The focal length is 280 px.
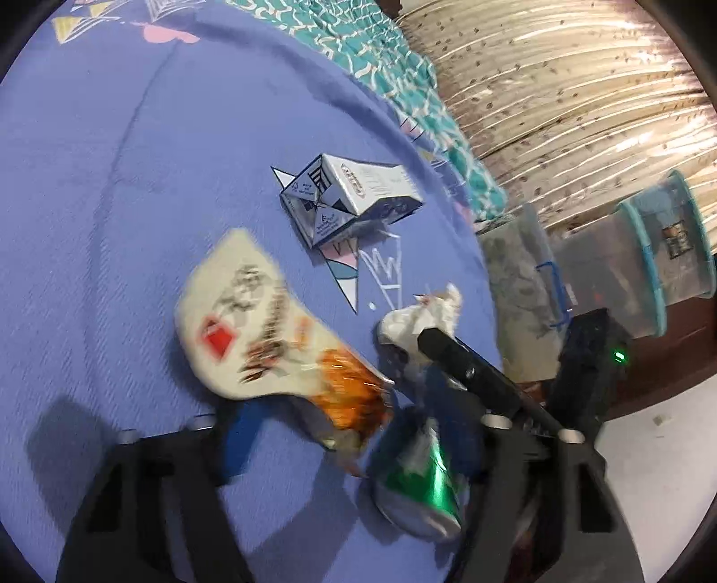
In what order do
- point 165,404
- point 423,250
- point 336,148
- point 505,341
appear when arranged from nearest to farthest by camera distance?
point 165,404 < point 336,148 < point 423,250 < point 505,341

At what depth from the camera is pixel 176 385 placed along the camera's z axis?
0.094 m

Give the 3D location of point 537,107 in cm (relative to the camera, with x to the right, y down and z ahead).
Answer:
(96.1, -100.3, 90.4)

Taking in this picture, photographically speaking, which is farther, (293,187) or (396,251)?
(396,251)

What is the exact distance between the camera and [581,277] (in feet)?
1.731

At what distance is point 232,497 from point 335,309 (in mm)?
129

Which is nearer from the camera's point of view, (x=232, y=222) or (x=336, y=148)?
(x=232, y=222)

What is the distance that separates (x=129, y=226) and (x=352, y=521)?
205 mm

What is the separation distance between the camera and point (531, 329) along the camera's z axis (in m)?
0.567

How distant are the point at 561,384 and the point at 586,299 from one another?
605mm

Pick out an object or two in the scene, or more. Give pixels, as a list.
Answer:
- blue bedspread [112,180]

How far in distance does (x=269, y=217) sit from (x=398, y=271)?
140 millimetres

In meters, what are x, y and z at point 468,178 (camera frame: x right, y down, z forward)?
(0.375, -0.394, 0.764)

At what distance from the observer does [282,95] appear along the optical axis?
0.211m

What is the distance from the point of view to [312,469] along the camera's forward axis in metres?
0.128

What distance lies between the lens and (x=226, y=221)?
137mm

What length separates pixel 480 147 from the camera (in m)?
1.179

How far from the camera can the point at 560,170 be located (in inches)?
36.04
